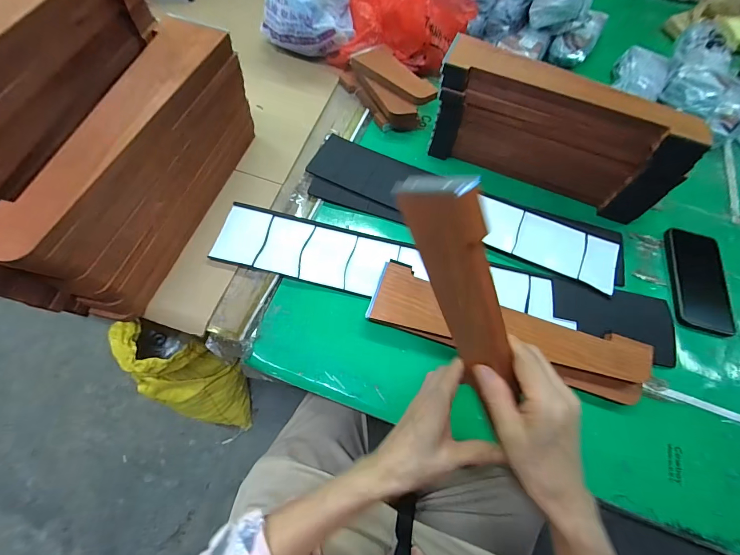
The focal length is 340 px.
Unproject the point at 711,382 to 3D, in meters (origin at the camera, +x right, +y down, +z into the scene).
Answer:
(0.451, 0.139, 0.444)

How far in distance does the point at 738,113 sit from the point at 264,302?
2.906ft

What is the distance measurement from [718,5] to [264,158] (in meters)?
1.092

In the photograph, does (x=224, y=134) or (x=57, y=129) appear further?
(x=224, y=134)

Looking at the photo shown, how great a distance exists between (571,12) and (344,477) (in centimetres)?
86.1

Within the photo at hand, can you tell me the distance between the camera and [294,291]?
0.461 m

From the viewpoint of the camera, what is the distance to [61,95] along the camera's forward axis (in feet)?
1.095

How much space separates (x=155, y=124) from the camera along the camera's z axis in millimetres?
362

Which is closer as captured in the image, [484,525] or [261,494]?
[261,494]

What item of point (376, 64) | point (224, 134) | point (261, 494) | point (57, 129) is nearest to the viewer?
point (57, 129)

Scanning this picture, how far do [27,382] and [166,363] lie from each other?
0.770 m

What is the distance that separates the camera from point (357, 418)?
0.580 m

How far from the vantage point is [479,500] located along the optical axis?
507 mm

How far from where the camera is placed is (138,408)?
1.007m

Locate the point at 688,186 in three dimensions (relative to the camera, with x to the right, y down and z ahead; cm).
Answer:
(59.6, -17.1, 62.8)

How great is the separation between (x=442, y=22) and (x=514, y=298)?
51.5 cm

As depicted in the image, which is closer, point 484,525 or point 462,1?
point 484,525

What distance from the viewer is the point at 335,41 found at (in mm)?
619

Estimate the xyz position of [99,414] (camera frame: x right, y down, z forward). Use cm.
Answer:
(-80.7, 40.9, 100.2)

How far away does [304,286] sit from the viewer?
1.524ft

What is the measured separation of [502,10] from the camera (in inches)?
26.87

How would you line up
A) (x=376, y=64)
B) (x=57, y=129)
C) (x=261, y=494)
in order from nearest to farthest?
(x=57, y=129) → (x=261, y=494) → (x=376, y=64)

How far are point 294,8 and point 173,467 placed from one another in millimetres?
1132
